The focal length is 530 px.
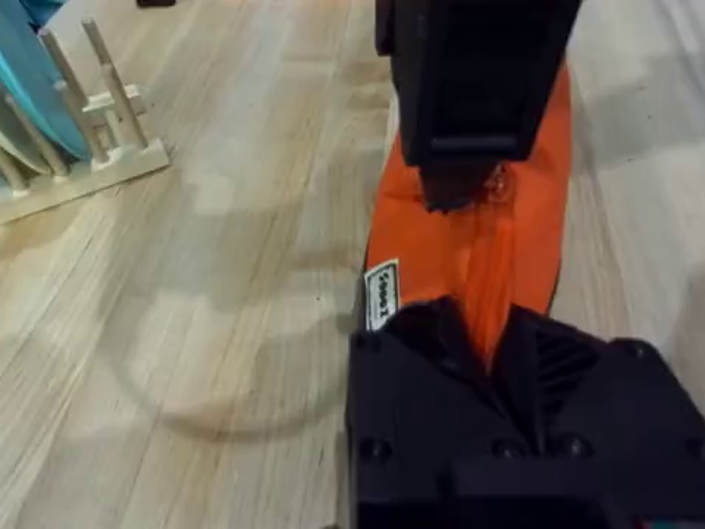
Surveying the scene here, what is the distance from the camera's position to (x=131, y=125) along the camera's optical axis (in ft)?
1.09

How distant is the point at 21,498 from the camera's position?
0.23 m

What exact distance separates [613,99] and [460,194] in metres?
0.26

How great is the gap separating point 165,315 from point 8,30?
0.18 metres

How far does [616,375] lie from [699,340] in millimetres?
162

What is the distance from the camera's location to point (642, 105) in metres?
0.39

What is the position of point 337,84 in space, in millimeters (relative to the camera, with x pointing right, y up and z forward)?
(-12, 137, 409)

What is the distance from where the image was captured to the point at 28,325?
0.928 ft

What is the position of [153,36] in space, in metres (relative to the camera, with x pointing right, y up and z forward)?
(-0.172, 0.197, 0.459)

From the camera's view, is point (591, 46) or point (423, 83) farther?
point (591, 46)

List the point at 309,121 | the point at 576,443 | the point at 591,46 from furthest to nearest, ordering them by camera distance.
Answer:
the point at 591,46 → the point at 309,121 → the point at 576,443

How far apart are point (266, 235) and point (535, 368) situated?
201mm

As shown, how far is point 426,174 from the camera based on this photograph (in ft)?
0.56

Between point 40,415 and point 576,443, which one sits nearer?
point 576,443

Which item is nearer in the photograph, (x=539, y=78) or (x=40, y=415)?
(x=539, y=78)

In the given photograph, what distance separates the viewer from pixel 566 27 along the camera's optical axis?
0.12 metres

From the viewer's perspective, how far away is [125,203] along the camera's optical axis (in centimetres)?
33.7

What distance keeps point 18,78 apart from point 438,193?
22.4 centimetres

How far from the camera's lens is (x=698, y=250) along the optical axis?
1.004ft

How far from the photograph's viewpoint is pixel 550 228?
0.23 m

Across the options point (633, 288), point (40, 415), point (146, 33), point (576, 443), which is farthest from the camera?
point (146, 33)

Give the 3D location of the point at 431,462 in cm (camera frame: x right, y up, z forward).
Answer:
(1.8, -4.4, 12.0)

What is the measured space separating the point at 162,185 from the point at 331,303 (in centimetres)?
14.5
